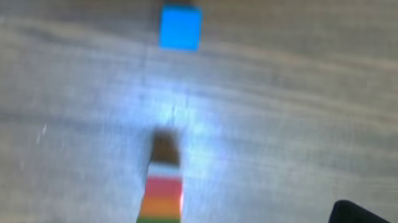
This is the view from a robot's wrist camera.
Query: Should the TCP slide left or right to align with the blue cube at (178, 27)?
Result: right
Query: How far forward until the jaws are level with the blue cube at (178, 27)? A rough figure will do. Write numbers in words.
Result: sixteen centimetres
